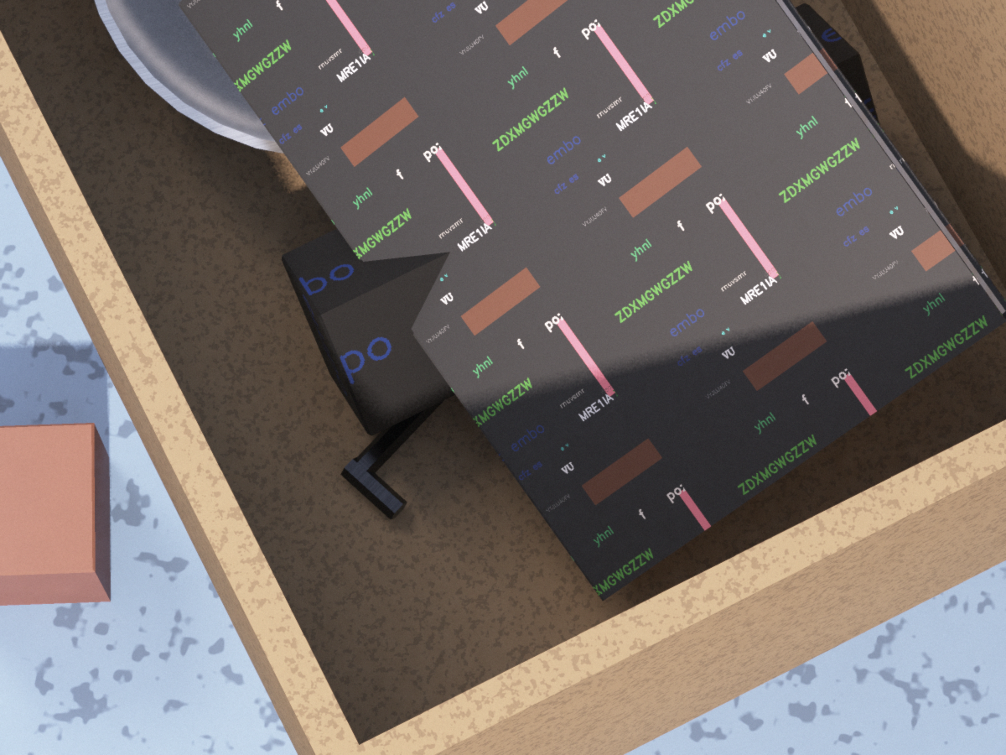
<question>dist point [443, 572] to point [922, 435], in centimetres? Return JSON.</question>
<answer>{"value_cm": 14.7}</answer>
<question>Looking at this photo, what's the depth of point [915, 428], in centimetres? Return JSON.</question>
<answer>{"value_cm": 103.1}</answer>
<question>Tell me how far into the scene point [702, 554] sits, measured from the camera. [centimetres] Return JSON.</question>
<answer>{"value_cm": 102.1}</answer>
<question>Report the depth value at point [171, 514]. [centimetres] Return JSON.</question>
<answer>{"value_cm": 102.6}</answer>
<question>Estimate how far from the lens point [922, 435] is. [centimetres] Return JSON.</question>
<answer>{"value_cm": 103.1}</answer>
